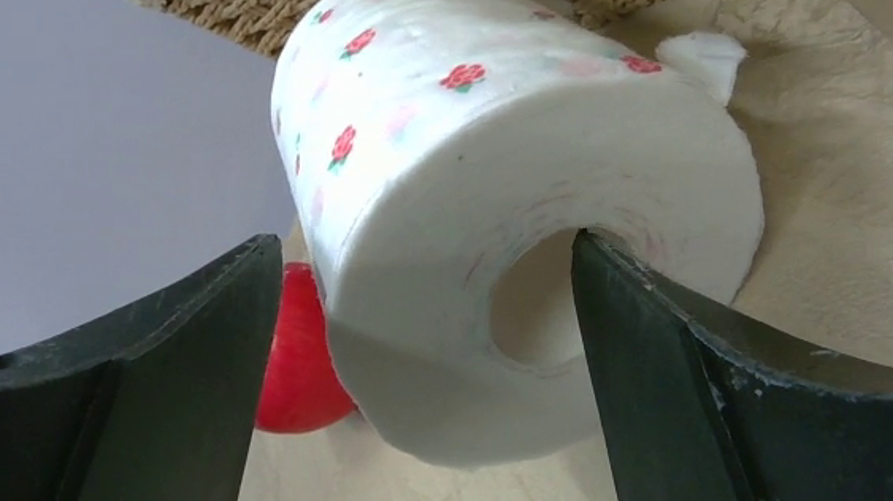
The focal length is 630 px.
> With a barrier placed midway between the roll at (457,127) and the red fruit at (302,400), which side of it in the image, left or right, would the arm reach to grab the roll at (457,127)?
right
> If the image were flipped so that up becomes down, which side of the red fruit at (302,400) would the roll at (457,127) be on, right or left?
right
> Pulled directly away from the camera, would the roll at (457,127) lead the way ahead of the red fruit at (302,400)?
no
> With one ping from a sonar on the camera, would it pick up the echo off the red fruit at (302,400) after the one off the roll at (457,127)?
yes
